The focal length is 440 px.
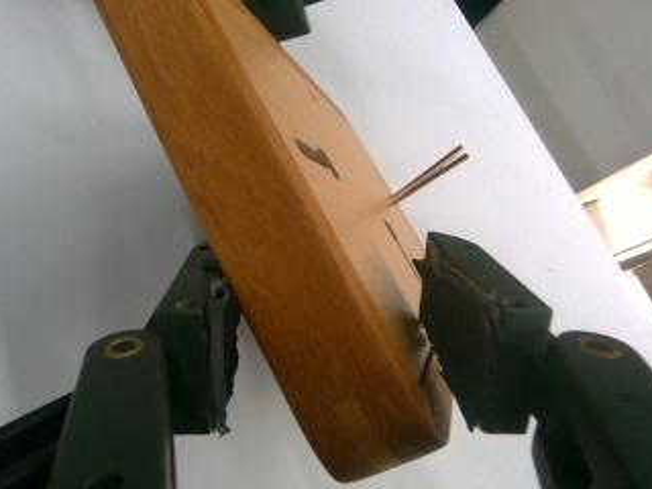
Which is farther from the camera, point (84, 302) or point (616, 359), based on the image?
point (84, 302)

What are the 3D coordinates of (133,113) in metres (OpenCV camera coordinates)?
(-0.083, -0.057, 0.184)

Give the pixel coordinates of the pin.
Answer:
[428, 172]

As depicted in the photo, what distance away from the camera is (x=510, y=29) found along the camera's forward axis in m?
1.642

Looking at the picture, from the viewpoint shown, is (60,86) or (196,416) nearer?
(196,416)

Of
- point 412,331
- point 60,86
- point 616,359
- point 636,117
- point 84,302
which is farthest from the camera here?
point 636,117

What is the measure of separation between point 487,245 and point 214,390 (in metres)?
0.268

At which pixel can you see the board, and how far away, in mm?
(292, 223), 74 mm

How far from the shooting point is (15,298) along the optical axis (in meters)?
0.130

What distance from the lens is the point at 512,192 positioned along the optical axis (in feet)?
1.198

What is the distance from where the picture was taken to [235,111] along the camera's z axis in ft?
0.245

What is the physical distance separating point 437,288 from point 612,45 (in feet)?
5.694

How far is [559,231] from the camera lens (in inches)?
15.15

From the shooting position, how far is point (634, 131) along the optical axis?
145.7 centimetres

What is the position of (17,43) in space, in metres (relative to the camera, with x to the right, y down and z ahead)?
(-0.122, -0.080, 0.166)

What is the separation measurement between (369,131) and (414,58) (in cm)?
12.7

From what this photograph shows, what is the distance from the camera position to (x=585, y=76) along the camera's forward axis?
151.6 cm

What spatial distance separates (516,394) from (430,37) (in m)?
0.401

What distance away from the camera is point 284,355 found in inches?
2.94
